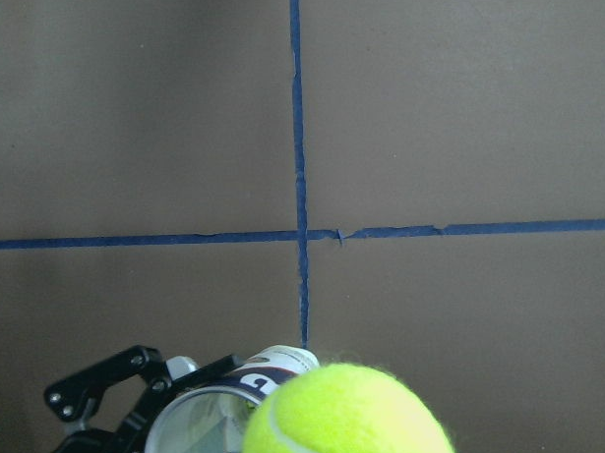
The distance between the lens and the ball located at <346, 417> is 0.140 m.
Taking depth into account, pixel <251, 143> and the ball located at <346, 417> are 0.360 m apart.
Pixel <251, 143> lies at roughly 0.464 m from the camera.
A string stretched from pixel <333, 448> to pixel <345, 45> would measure 0.411 m.
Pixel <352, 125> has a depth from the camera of 0.451 m.
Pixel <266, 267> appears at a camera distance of 0.448 m.
